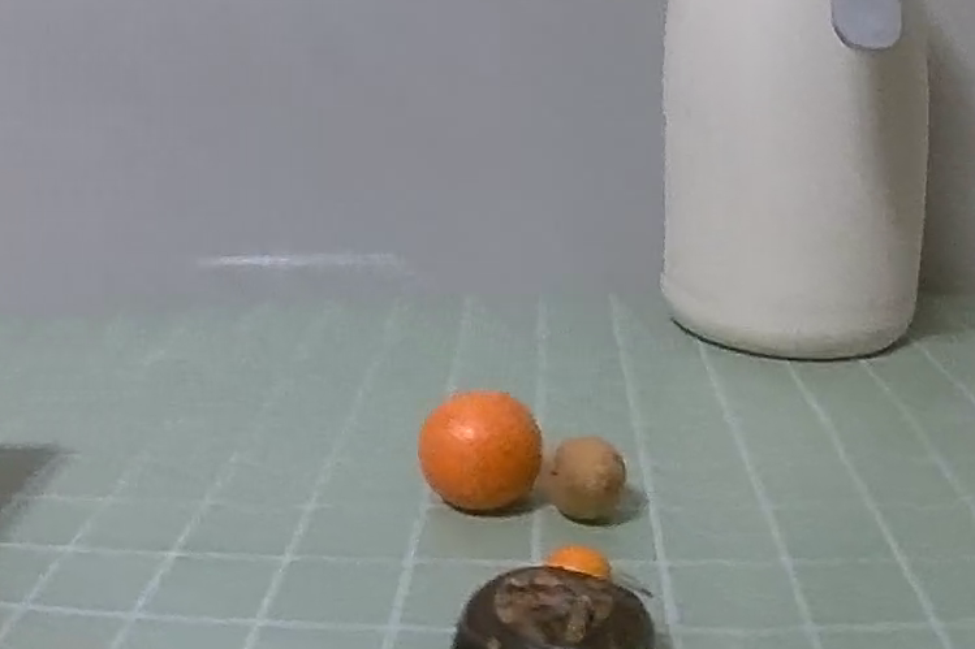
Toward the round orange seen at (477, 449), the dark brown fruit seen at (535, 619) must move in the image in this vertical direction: up.
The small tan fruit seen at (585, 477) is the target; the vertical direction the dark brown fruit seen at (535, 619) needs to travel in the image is up.
